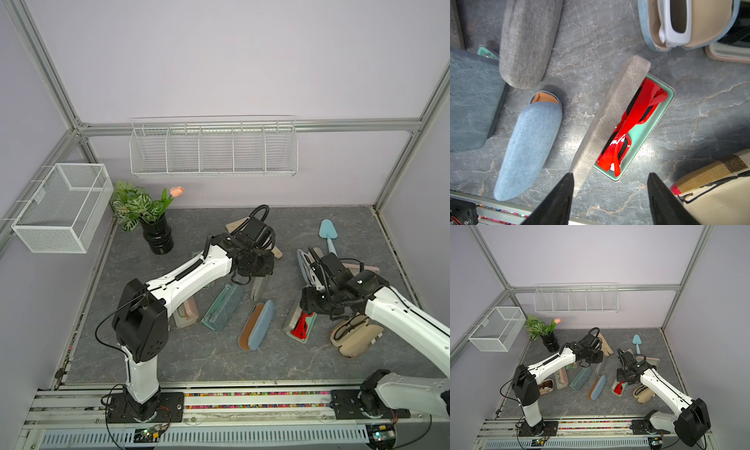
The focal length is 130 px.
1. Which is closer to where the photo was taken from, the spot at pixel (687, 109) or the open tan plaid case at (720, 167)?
The nearer one is the open tan plaid case at (720, 167).
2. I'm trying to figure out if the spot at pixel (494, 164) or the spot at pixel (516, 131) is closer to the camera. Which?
The spot at pixel (516, 131).
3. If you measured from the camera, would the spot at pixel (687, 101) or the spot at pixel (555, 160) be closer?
The spot at pixel (687, 101).
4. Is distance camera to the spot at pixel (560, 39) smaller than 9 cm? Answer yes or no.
No
